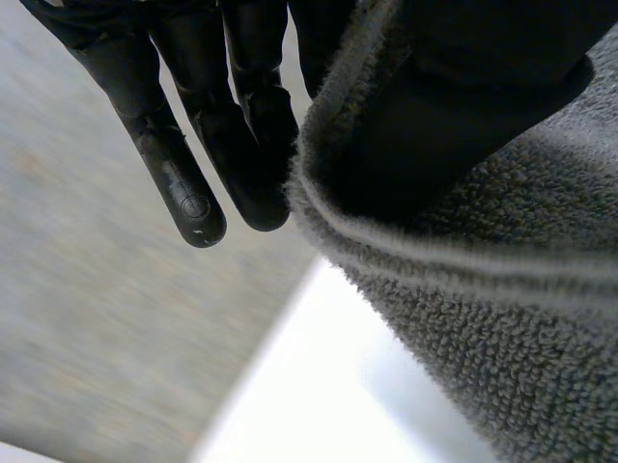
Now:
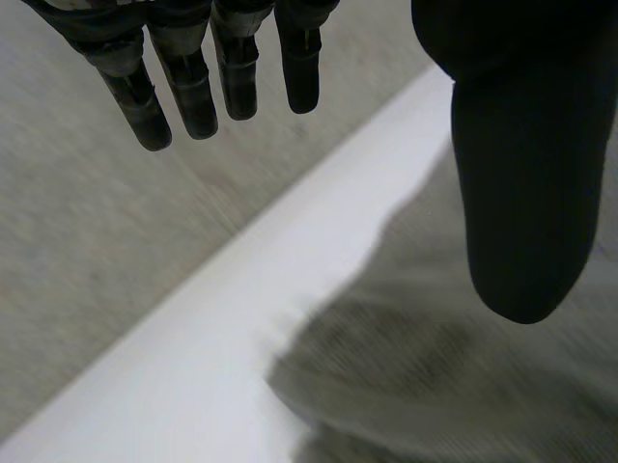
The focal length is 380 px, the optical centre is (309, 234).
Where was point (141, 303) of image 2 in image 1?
[294, 280]
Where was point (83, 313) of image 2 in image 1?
[248, 300]
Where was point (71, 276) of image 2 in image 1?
[230, 269]
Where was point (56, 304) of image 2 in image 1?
[224, 298]
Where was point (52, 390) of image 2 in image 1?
[241, 374]
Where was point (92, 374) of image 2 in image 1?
[276, 354]
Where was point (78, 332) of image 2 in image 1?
[249, 319]
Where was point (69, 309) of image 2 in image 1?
[235, 300]
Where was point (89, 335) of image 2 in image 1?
[258, 319]
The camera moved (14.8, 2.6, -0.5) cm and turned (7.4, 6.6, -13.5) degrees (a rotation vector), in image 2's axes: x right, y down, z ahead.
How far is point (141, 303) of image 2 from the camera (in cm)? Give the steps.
Same point in image 1: (294, 280)
Lens distortion: small
Corrected for the turn = (294, 280) rotated by (-7.4, -6.6, 13.5) degrees = (233, 321)
Parallax in x = 233 - 141 = 92 px
Pixels from centre = 233 - 309 = -76 px
Depth = (focal length * move right - pixels from centre * move ahead) / parallax = (380 * 14.8 - (-76) * (-0.5)) / 92 = (5624 - 38) / 92 = 5586 / 92 = 60.7 cm
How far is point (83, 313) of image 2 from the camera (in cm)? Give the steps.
Same point in image 1: (248, 300)
Lens distortion: small
Corrected for the turn = (248, 300) rotated by (-7.4, -6.6, 13.5) degrees = (179, 332)
Parallax in x = 179 - 83 = 96 px
Pixels from centre = 179 - 309 = -130 px
Depth = (focal length * move right - pixels from centre * move ahead) / parallax = (380 * 14.8 - (-130) * (-0.5)) / 96 = (5624 - 65) / 96 = 5559 / 96 = 57.9 cm
